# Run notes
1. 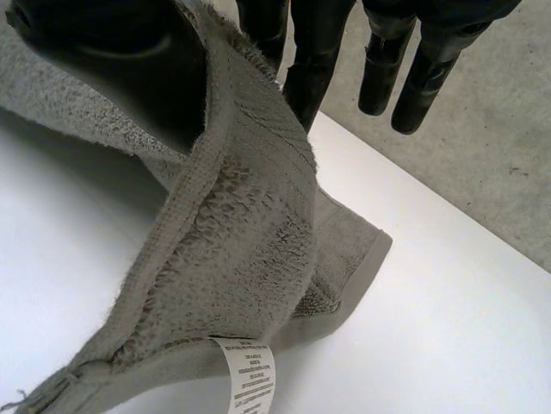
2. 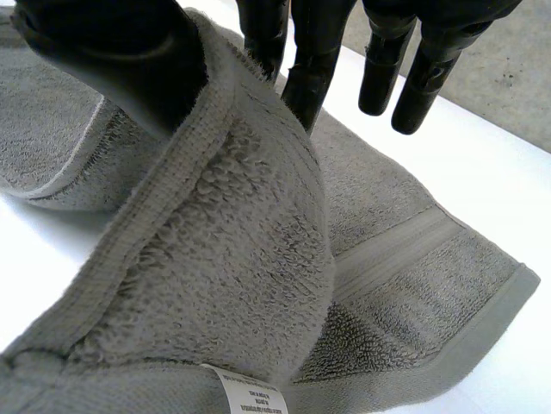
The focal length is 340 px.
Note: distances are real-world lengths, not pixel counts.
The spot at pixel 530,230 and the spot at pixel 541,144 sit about 26 centimetres from each other.
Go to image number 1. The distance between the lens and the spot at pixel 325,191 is 48 centimetres.
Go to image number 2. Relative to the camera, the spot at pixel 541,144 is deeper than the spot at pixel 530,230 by 17 centimetres.
